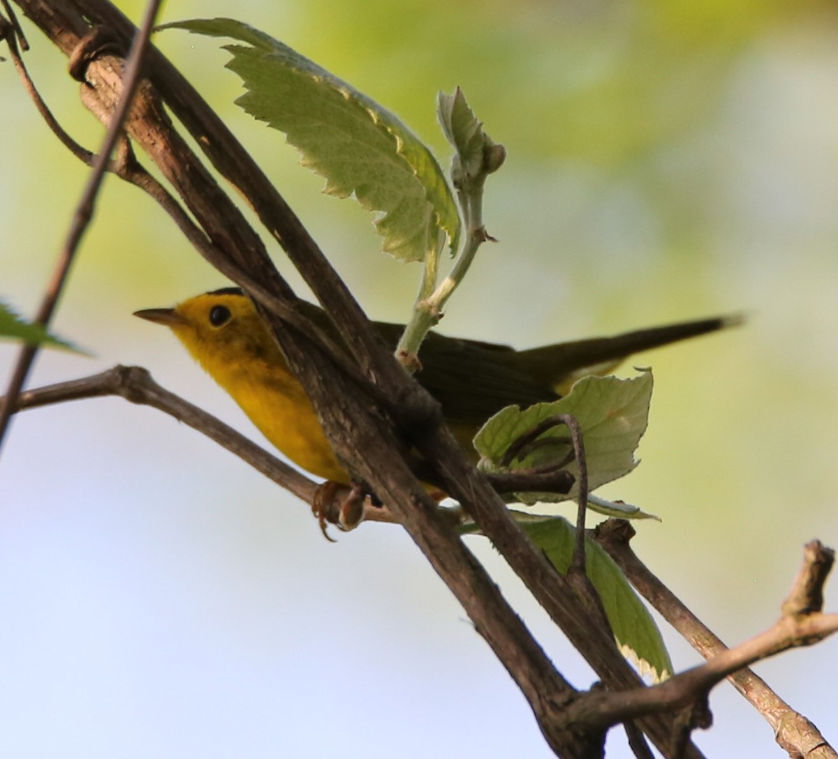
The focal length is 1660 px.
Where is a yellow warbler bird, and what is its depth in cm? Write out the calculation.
Location: (440, 371)
Edges: (135, 312), (734, 321)
Size in pixels = sqrt((734 - 135)^2 + (321 - 312)^2) = 599 px
True size ≈ 11.0 cm
Distance from the camera = focal length * true size / size in pixels = 1660 * 11.0 / 599 = 30.5 cm
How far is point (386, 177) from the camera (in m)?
0.18
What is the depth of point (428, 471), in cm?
15.9
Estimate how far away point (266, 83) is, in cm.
17.6
